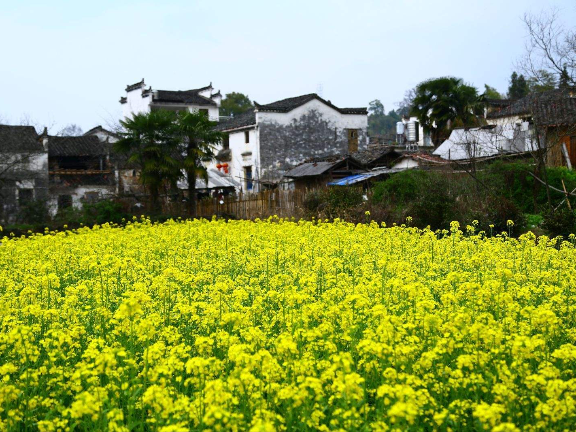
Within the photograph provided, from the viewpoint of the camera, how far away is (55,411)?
406cm

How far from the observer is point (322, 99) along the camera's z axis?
37.6 meters

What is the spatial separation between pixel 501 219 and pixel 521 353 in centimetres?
1094

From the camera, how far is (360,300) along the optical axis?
4503 millimetres

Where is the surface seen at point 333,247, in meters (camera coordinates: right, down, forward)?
(0.67, 0.47, 9.30)

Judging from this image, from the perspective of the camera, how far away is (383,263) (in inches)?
259

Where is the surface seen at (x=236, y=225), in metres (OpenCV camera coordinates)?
(-1.19, 0.22, 14.67)

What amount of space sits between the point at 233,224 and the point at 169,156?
10.1m

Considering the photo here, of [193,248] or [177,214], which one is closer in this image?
[193,248]

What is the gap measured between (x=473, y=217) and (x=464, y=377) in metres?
10.6

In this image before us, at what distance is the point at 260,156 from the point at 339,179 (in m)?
8.59

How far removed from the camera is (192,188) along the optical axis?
2453 centimetres

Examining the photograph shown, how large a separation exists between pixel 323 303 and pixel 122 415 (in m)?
2.29

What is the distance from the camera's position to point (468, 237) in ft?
34.5

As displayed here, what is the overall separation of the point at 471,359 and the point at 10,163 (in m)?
23.0

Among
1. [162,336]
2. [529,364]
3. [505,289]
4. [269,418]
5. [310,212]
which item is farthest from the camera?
[310,212]

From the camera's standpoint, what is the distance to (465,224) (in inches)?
547

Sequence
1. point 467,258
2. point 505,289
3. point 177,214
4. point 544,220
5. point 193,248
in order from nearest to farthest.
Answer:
point 505,289 → point 467,258 → point 193,248 → point 544,220 → point 177,214

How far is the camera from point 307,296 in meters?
4.95

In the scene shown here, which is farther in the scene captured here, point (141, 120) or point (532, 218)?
point (141, 120)

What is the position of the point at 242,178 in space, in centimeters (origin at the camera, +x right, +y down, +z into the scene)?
(-243, -198, 3334)

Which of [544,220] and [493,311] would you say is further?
[544,220]

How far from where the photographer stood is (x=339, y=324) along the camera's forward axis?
5.22 metres
